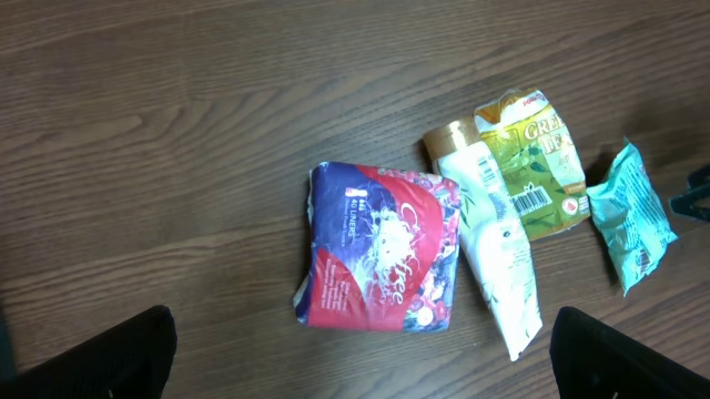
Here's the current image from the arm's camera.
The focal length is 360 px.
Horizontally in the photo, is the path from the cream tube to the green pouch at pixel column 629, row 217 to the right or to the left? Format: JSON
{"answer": "right"}
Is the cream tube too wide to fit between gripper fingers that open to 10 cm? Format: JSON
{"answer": false}
